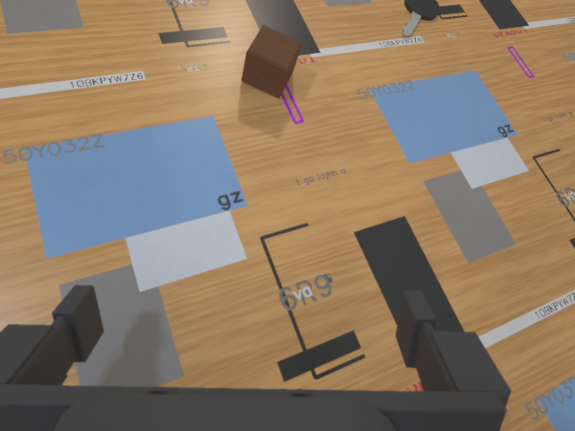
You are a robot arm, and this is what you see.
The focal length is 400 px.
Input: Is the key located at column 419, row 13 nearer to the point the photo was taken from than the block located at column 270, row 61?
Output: No
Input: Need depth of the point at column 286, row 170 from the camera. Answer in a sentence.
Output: I'd say 8.8 inches.
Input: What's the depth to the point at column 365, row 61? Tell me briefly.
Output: Approximately 10.8 inches.
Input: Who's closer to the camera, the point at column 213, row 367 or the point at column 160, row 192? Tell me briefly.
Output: Going with the point at column 213, row 367.
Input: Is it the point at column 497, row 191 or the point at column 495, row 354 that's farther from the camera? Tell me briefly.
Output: The point at column 497, row 191, I'd say.
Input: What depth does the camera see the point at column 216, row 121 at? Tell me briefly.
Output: Close to 8.9 inches.
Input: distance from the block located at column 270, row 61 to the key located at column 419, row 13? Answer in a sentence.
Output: I get 6.1 inches.
